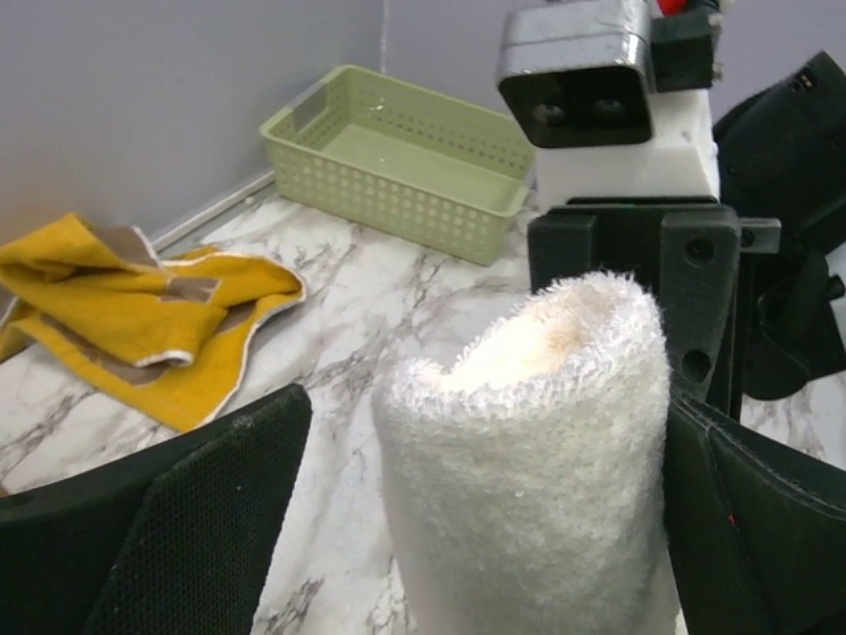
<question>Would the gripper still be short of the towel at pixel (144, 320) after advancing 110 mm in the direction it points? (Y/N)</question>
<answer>Y</answer>
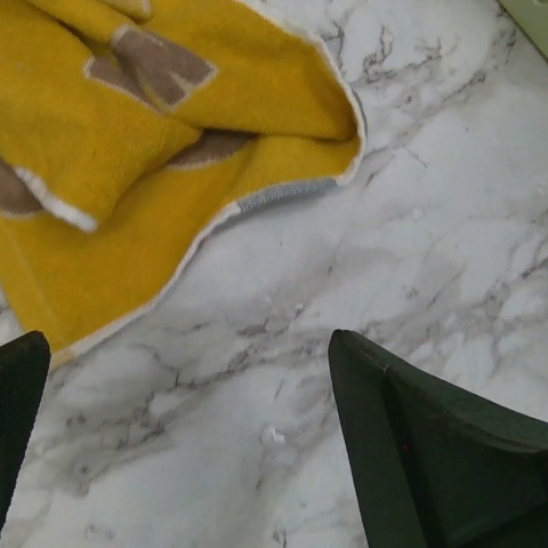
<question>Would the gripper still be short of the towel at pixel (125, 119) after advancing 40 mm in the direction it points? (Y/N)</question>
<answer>Y</answer>
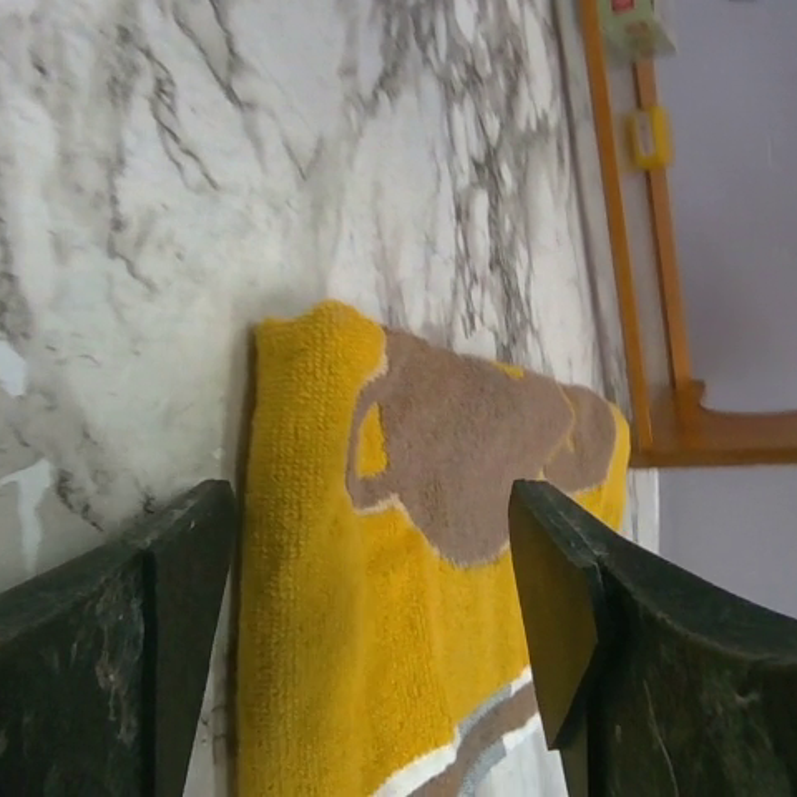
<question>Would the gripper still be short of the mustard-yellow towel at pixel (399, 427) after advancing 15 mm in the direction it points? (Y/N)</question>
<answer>Y</answer>
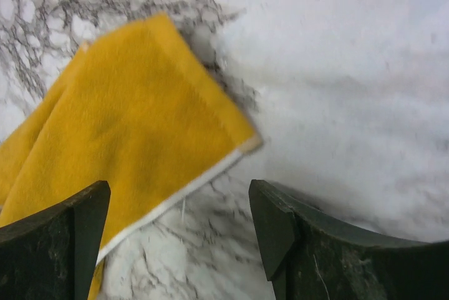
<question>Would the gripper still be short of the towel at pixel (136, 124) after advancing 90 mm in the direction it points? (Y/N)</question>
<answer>N</answer>
